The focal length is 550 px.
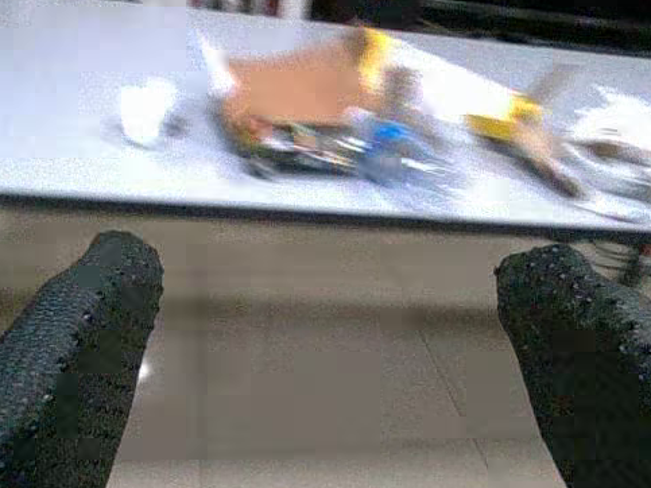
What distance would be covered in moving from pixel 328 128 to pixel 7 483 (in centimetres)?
43.1

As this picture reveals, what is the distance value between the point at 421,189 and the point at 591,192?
0.155 meters

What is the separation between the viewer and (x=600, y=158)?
0.499 meters

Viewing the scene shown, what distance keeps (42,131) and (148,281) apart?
1.359ft

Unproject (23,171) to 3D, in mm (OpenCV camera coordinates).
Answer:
(-219, -52, 378)

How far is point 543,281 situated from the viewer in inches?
3.62

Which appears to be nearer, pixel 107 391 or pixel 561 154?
pixel 107 391

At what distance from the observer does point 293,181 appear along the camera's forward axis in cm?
41.8

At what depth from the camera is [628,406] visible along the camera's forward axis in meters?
0.073

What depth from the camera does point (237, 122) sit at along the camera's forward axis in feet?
1.395

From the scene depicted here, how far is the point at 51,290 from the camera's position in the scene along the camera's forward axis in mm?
74

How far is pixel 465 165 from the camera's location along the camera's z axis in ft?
1.660

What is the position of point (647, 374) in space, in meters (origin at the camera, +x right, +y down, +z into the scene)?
(0.040, 0.016, 0.070)

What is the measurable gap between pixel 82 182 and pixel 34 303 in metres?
0.337

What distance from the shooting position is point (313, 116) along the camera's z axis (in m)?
0.490

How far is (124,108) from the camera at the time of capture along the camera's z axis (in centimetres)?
44.0

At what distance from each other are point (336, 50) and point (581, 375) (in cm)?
50.7

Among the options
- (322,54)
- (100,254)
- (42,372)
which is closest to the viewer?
(42,372)

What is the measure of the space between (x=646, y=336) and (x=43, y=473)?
7.6cm

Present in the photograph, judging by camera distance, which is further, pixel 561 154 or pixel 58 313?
pixel 561 154

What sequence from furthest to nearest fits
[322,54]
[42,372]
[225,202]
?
[322,54], [225,202], [42,372]

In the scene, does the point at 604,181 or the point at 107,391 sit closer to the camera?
the point at 107,391

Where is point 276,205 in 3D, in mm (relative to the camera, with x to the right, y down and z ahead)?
(-36, -28, 392)
